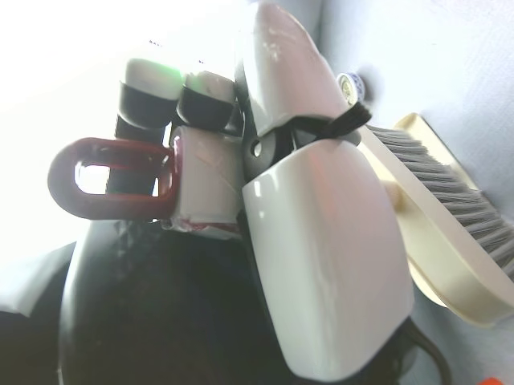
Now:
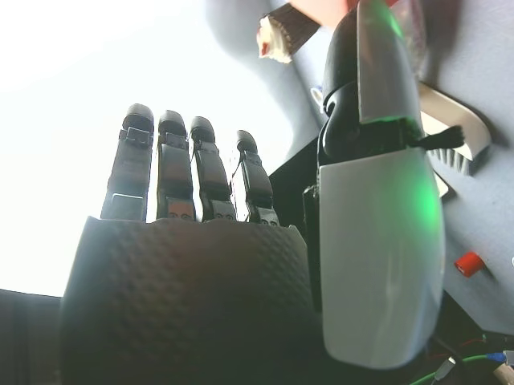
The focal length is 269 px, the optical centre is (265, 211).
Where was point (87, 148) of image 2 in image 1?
out of view
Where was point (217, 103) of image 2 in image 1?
[199, 59]
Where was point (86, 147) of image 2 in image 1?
out of view
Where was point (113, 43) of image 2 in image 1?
out of view
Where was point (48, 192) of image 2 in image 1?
out of view
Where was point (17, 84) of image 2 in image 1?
out of view
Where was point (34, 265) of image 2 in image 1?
out of view
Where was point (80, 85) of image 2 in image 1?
out of view
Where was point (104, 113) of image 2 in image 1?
out of view
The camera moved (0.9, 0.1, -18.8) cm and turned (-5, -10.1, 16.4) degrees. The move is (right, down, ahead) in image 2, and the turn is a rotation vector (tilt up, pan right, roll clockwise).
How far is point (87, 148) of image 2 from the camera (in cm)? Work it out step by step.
Match in image 1: out of view, so can't triangulate
Estimated depth ≈ 51.8 cm
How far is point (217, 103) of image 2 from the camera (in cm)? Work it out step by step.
Match in image 1: (199, 59)
Lens distortion: small
Corrected for the turn = (199, 59) rotated by (5, 10.1, -16.4) degrees = (202, 53)
Parallax in y = 53 - 103 = -50 px
Pixels from centre = 53 - 211 = -158 px
Depth = (focal length × move down - pixels from centre × move ahead) / parallax = (269 × 0.1 - (-158) × (-18.8)) / (-50) = (26.9 - 2970.4) / (-50) = -2943.5 / (-50) = 58.9 cm
